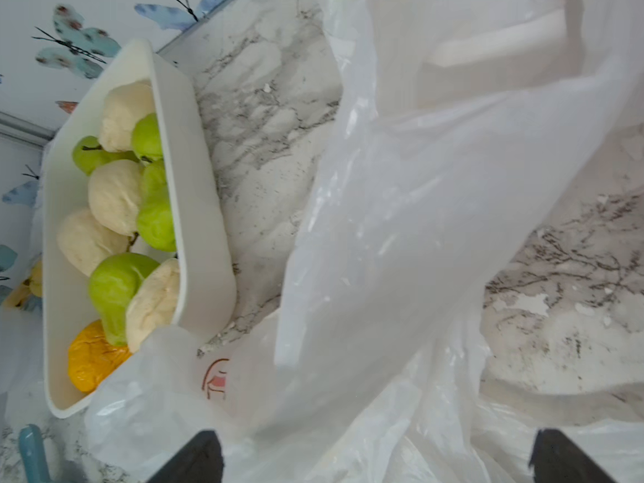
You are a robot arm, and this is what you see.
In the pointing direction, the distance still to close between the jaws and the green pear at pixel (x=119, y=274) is 25.5 centimeters.
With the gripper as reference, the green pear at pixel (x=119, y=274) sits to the left.
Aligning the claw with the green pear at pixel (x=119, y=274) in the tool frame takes 25.2 centimeters to the left and 10.4 centimeters down.
